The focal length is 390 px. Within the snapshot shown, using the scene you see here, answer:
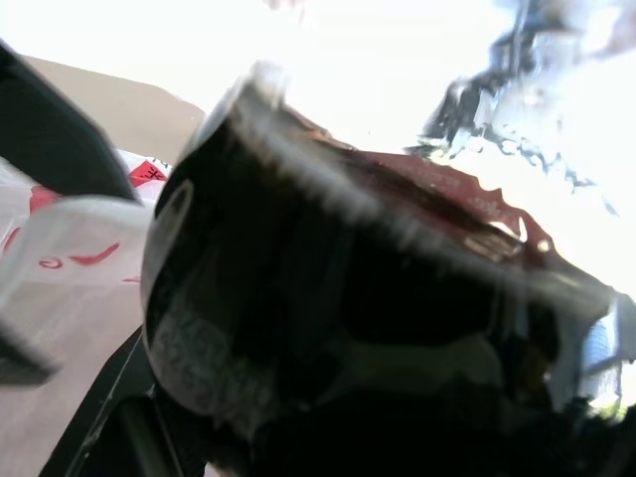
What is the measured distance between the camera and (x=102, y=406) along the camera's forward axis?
61mm

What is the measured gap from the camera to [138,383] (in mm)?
66

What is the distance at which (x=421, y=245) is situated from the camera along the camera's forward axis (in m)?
0.073

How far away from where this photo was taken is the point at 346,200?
0.078 meters
